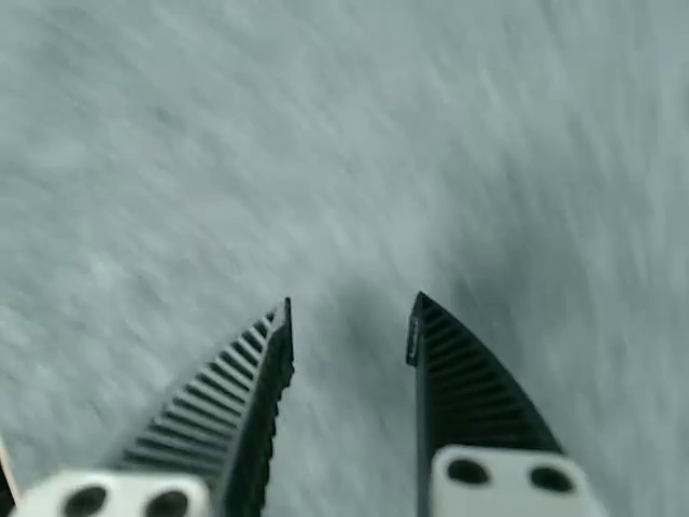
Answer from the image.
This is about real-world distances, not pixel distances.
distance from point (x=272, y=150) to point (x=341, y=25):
4.4cm.
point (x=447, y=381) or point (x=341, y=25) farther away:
Point (x=341, y=25).
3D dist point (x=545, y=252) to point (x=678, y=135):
5.9cm.
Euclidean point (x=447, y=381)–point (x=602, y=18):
13.3cm.
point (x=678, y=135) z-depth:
16.4cm.
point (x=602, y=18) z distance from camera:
15.6cm.
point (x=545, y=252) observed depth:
16.8cm.
